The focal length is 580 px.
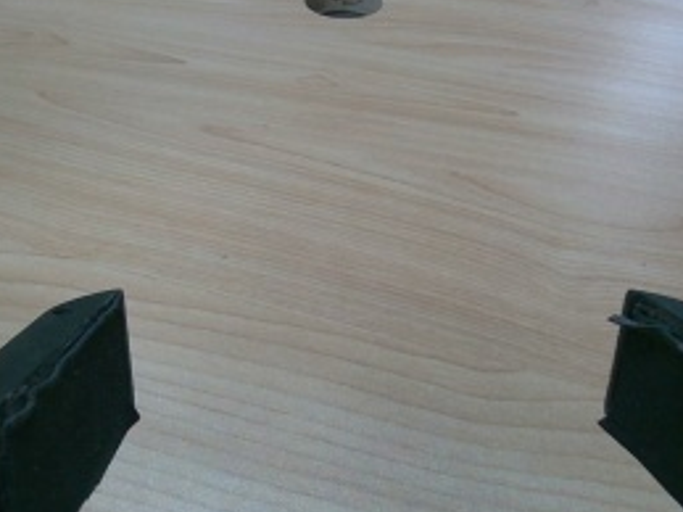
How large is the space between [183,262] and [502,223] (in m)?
0.126

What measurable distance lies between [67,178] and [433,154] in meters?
0.160

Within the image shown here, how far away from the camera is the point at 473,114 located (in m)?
0.287

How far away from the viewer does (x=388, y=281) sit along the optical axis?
0.209 m

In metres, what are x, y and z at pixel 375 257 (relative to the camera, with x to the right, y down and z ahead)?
(0.013, 0.001, 0.216)

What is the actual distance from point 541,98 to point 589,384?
0.556 feet

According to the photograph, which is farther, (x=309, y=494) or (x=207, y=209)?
(x=207, y=209)

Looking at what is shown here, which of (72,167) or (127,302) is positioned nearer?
(127,302)

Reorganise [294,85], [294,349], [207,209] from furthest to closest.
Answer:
1. [294,85]
2. [207,209]
3. [294,349]

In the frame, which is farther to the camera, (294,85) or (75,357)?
(294,85)

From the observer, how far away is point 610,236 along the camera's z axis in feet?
0.759

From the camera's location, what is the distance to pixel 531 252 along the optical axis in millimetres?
223

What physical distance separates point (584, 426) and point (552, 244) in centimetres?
7.8

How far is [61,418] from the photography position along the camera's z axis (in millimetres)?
71

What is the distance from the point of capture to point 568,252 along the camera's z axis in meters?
0.224

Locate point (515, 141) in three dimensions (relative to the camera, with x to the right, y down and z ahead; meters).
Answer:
(0.081, -0.053, 0.272)

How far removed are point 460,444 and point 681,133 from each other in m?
0.209

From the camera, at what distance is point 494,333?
0.195 metres

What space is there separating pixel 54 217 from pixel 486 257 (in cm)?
16.9

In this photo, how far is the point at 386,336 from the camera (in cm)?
19.2

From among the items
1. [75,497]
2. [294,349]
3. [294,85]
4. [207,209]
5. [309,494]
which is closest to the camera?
[75,497]

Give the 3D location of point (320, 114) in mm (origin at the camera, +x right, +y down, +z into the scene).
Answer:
(-10, -68, 280)

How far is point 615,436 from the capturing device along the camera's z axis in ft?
0.303
